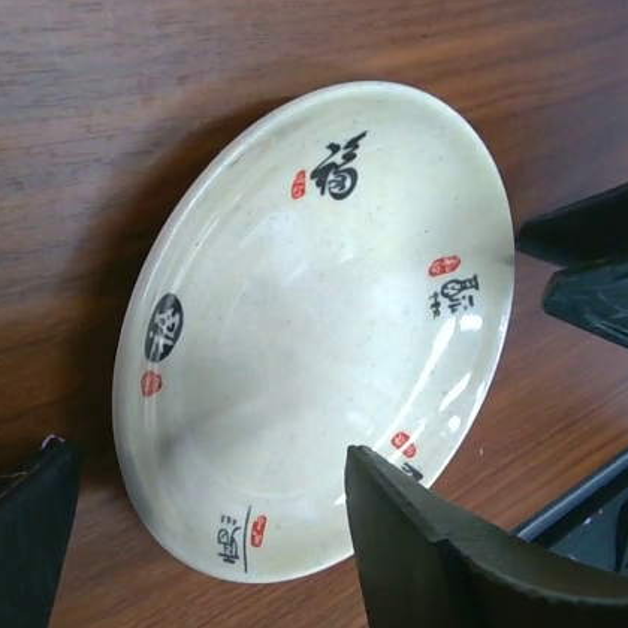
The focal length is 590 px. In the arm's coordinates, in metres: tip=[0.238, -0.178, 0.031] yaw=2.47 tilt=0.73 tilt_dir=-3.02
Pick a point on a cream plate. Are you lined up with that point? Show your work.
Cream plate: pixel (320, 302)
Where the gripper would land, going straight down: (178, 429)
Offset right in the image ≈ 0.051 m
Offset up in the image ≈ 0.029 m
Image right, in the arm's axes = (cos(yaw), sin(yaw)) = (cos(2.47), sin(2.47)) = (-0.783, 0.622)
Image up, in the arm's axes = (-sin(yaw), cos(yaw)) = (-0.622, -0.783)
Move = offset right × image right + offset up × image up = 0.051 × (-0.783, 0.622) + 0.029 × (-0.622, -0.783) = (-0.058, 0.009) m
Goal = tip + move = (0.238, -0.178) + (-0.058, 0.009) = (0.180, -0.169) m
Length of the move = √((-0.058)² + 0.009²) = 0.059 m
Lined up (within 0.02 m)? 0.059 ≥ 0.02, so no
